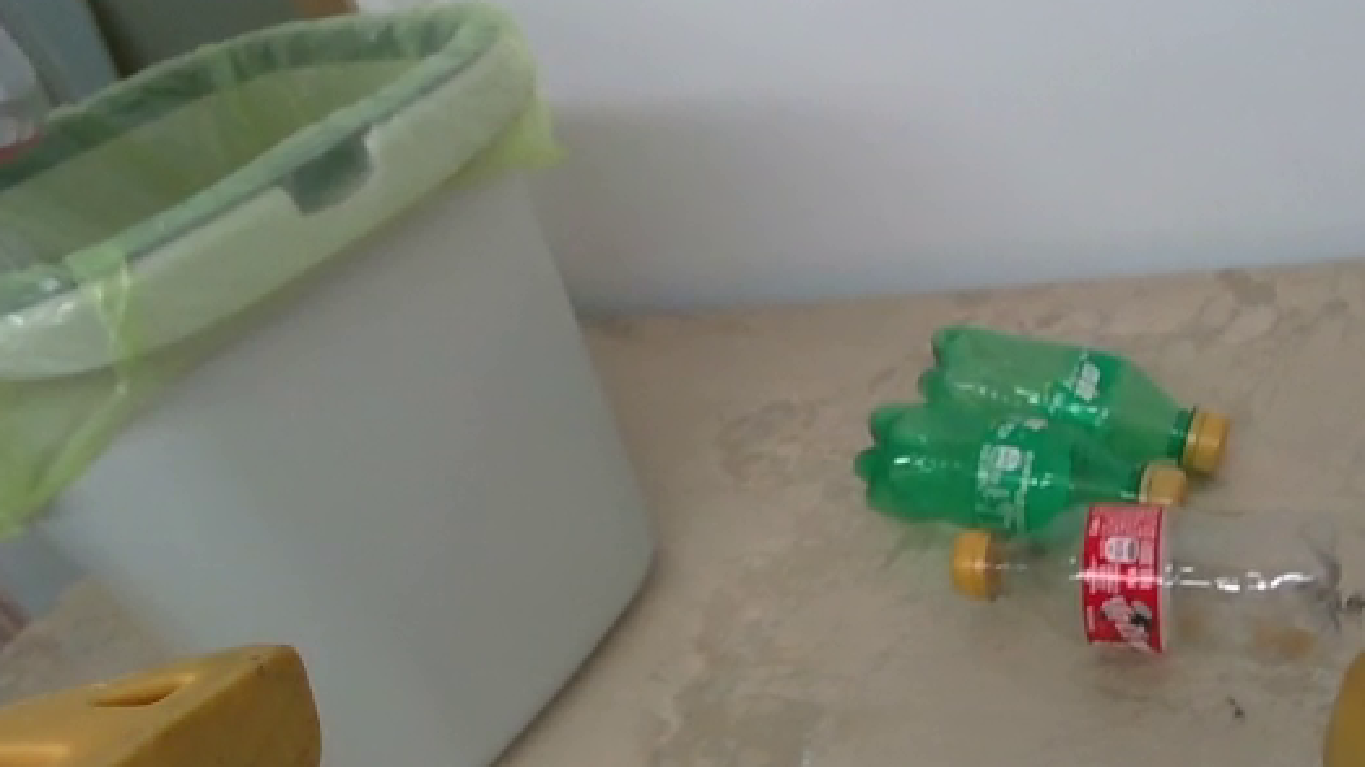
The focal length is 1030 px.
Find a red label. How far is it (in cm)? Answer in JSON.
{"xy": [1121, 570], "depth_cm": 42.0}
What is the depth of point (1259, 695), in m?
0.42
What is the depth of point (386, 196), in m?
0.35
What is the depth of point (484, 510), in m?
0.43
